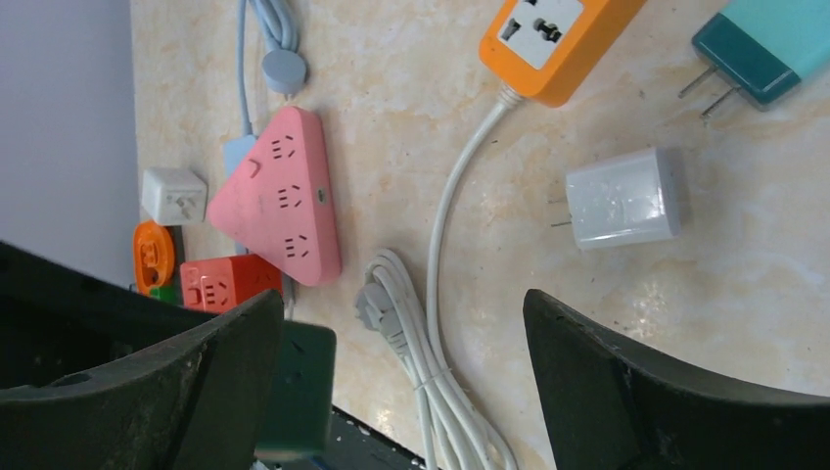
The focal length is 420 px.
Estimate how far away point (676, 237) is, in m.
0.203
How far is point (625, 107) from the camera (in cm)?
21.3
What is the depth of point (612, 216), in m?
0.196
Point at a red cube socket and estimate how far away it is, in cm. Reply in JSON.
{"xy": [226, 279], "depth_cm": 34.4}
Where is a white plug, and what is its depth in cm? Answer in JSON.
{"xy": [621, 190], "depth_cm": 19.3}
